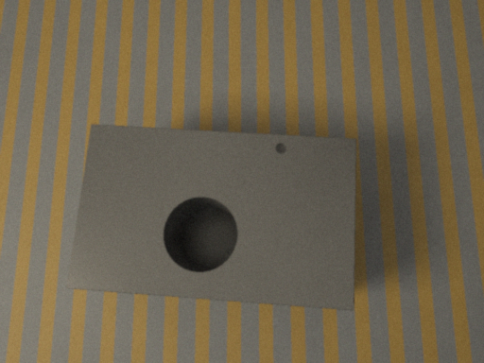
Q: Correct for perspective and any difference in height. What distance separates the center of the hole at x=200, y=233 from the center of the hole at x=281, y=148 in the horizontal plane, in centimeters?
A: 8.6 cm
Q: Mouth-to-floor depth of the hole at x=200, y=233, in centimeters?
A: 7.4 cm
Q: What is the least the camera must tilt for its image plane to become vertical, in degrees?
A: 79 deg
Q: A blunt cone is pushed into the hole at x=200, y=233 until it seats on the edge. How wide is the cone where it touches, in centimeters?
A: 5.4 cm
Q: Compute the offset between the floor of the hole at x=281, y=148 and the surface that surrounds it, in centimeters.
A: 0.4 cm
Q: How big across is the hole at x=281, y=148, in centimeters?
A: 0.8 cm
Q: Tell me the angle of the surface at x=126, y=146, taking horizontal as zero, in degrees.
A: 0 deg
